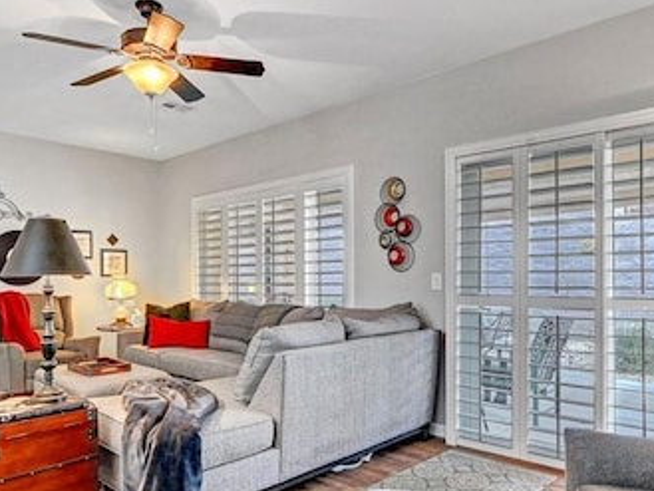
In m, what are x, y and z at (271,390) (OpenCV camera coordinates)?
(-0.30, 0.79, 2.73)

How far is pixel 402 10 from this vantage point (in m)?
3.12

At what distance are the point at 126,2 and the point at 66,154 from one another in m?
3.56

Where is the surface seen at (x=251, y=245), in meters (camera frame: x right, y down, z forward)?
(-0.81, 0.02, 5.53)

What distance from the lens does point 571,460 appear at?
1.83m

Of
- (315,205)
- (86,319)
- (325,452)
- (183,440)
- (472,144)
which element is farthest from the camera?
(86,319)

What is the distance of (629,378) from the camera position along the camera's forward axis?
9.97 feet

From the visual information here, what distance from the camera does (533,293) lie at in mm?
3425

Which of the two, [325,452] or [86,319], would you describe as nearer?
[325,452]

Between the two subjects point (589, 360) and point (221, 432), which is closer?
point (221, 432)

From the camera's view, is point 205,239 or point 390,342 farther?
point 205,239

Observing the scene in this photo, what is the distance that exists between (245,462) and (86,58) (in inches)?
118

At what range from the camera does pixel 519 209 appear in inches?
139

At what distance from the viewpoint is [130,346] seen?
5166 millimetres

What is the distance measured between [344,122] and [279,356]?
266cm

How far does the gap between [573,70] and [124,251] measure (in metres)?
5.24

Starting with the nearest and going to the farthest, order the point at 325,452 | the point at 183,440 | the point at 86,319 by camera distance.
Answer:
the point at 183,440 < the point at 325,452 < the point at 86,319

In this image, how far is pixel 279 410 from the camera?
2708 millimetres

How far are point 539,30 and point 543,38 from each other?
0.44 ft

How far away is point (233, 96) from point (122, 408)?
288cm

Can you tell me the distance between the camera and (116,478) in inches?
100

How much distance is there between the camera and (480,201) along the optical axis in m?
3.74

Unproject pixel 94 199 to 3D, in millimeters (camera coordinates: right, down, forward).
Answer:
(-2791, -522, 6208)
